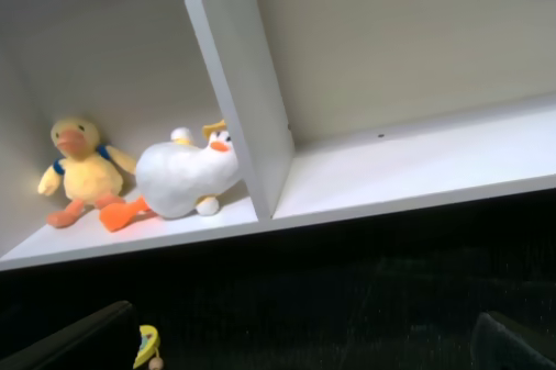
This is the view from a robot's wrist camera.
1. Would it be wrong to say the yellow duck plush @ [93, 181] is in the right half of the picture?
yes
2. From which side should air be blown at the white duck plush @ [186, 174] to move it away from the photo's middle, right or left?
right
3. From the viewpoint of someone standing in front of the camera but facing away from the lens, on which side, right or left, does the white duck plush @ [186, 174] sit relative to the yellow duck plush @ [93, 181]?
right
